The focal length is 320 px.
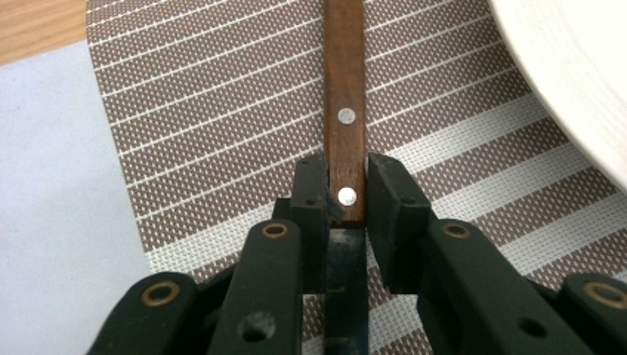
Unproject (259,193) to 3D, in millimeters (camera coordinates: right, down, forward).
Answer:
(-19, 5, 113)

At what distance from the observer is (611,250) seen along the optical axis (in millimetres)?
107

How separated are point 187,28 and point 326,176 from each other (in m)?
0.097

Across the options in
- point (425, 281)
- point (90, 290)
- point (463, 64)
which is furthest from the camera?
point (463, 64)

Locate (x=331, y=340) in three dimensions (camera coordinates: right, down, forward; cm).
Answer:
(0.5, 4.3, 8.5)

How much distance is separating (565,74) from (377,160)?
57 millimetres

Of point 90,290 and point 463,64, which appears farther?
point 463,64

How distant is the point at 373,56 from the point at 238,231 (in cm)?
8.6

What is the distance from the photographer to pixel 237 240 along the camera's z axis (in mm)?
109

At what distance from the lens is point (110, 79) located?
0.418ft

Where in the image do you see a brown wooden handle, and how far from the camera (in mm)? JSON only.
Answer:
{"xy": [345, 89], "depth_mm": 103}

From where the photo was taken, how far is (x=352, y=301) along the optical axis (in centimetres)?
8.8

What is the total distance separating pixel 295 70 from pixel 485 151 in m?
0.079

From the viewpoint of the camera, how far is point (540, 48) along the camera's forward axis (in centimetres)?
9.1

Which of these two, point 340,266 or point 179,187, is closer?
point 340,266

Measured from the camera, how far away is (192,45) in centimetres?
13.2

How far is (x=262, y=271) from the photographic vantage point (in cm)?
5.9

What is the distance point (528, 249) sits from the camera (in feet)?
0.351
